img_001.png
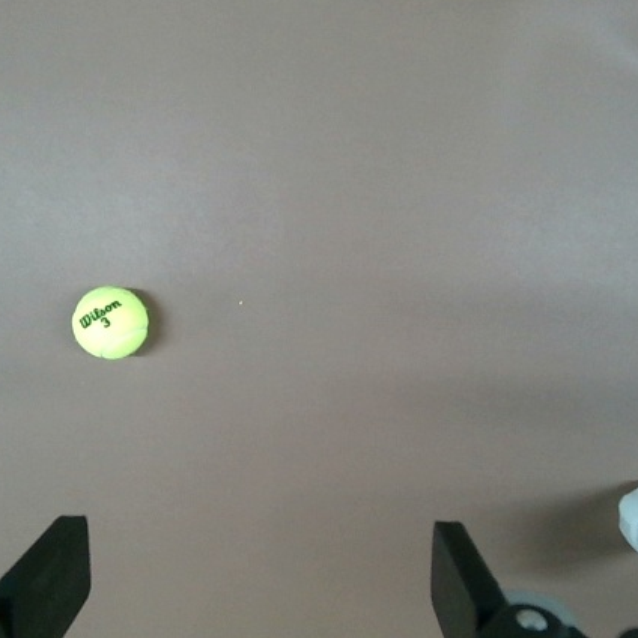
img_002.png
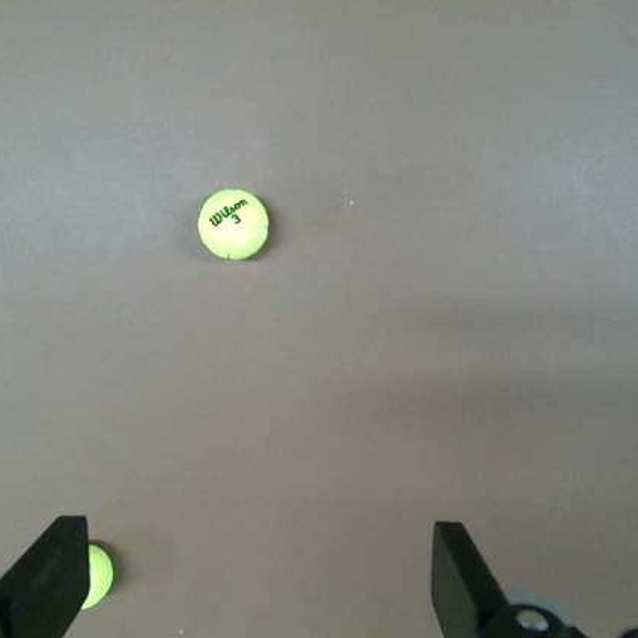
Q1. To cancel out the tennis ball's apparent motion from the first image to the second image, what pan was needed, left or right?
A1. right

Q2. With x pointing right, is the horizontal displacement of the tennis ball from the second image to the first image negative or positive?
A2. negative

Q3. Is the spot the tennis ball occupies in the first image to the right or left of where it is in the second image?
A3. left

